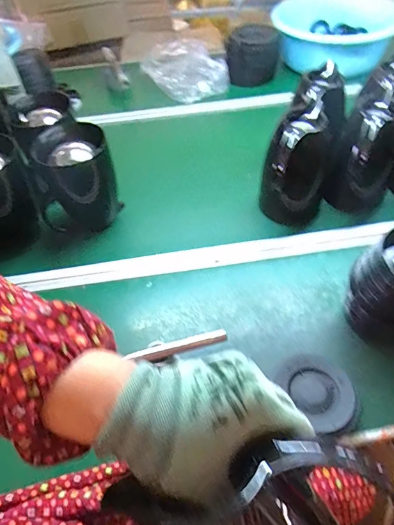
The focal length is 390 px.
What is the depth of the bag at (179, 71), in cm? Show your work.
Edges: (141, 69), (228, 69)
Actual size ≈ 25.4 cm
Apparent size = 228 − 141 = 87 px
Distance = focal length × actual size / apparent size = 390 × 25.4 / 87 = 113.9 cm
